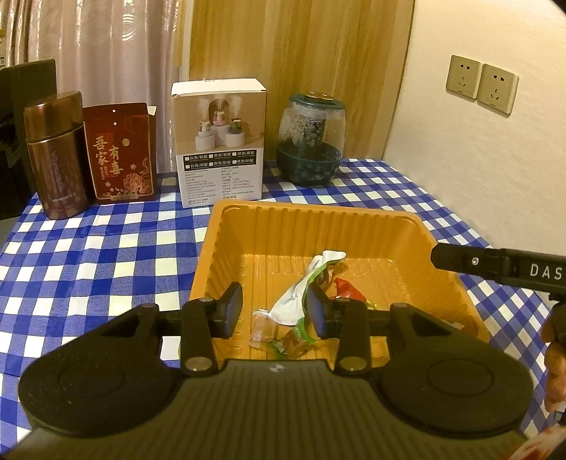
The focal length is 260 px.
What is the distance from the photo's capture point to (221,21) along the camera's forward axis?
35.8 cm

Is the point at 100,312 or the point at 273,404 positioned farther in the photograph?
the point at 100,312

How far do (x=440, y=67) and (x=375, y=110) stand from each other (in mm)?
207

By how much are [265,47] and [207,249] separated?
394 millimetres

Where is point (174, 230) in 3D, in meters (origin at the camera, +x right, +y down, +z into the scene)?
(-0.144, 0.010, 0.357)

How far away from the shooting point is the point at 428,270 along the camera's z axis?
27.8cm

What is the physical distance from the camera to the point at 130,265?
0.956 ft

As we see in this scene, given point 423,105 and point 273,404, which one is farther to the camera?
point 423,105

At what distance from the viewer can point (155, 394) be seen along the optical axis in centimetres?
4.6

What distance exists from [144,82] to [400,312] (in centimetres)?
135.0

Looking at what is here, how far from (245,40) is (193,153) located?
24.3 cm

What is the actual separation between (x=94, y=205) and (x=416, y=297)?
1.670 feet

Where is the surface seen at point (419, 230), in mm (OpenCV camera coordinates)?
(187, 9, 311)

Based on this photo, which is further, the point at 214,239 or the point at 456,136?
the point at 456,136

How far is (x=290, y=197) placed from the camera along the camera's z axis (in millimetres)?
458

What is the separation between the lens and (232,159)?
1.264 feet

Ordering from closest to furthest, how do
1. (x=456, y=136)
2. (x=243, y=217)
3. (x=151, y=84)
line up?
1. (x=243, y=217)
2. (x=456, y=136)
3. (x=151, y=84)

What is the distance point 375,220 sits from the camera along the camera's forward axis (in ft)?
1.075

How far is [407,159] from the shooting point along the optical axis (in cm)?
60.5

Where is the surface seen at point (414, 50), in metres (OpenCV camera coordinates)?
(0.344, -0.434, 0.488)

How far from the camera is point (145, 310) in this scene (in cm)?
8.6

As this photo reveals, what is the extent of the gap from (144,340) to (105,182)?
1.277 ft

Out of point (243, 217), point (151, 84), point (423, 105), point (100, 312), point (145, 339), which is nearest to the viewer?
point (145, 339)
